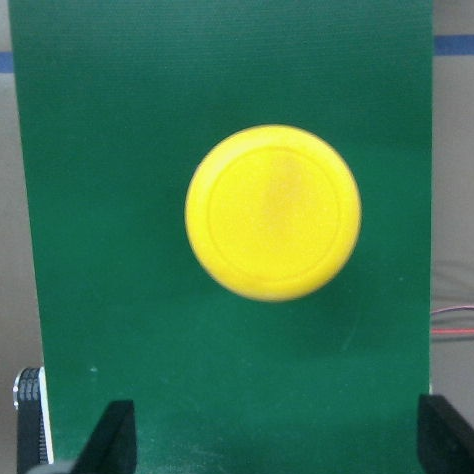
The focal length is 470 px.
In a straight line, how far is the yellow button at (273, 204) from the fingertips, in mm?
72 millimetres

